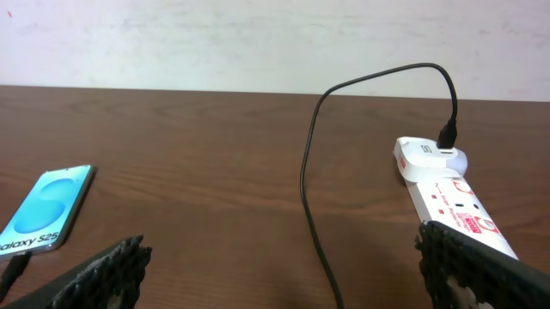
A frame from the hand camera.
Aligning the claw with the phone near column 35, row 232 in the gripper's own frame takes 259 millimeters to the left and 132 millimeters down.
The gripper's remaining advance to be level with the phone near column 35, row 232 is 164 millimeters.
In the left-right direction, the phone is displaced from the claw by 259 millimeters to the left.
